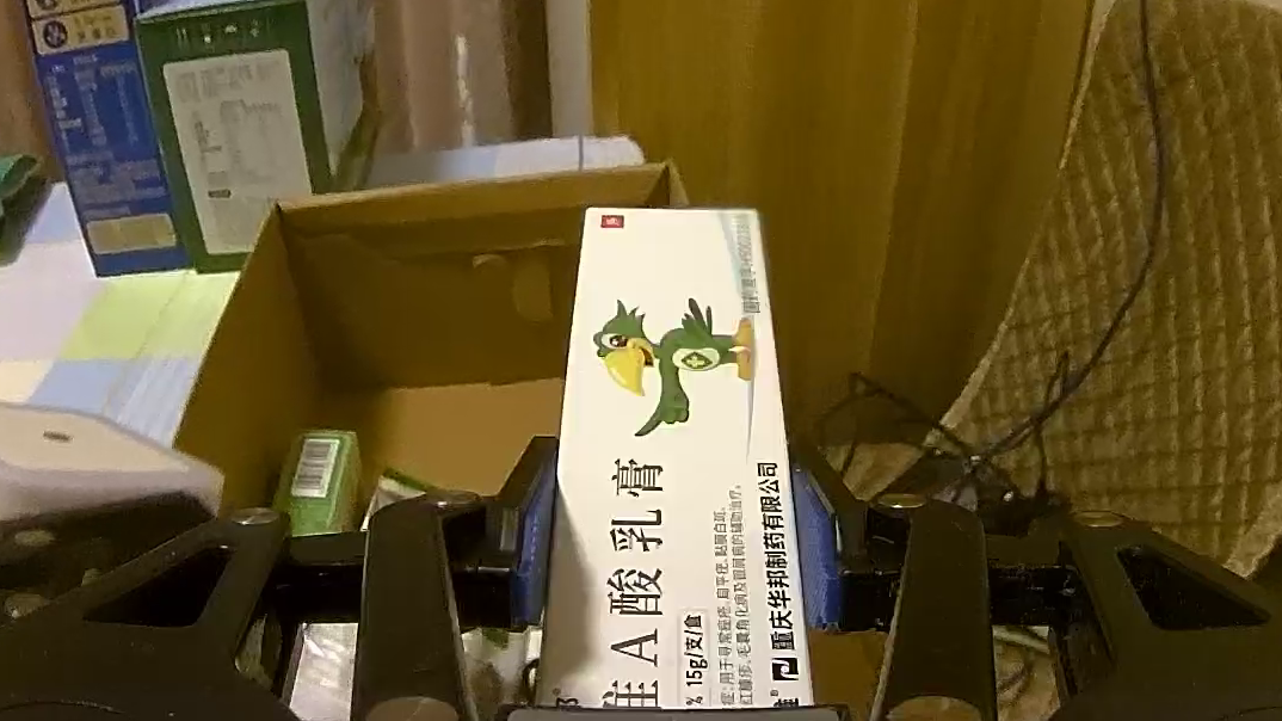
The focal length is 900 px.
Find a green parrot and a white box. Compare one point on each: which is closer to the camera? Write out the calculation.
Green parrot: at (690, 346), depth ≈ 14.2 cm
White box: at (677, 556), depth ≈ 11.6 cm
Comparison: 11.6 < 14.2
Closer: white box
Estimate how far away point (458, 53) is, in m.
1.474
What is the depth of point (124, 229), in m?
0.566
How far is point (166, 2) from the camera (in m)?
0.504
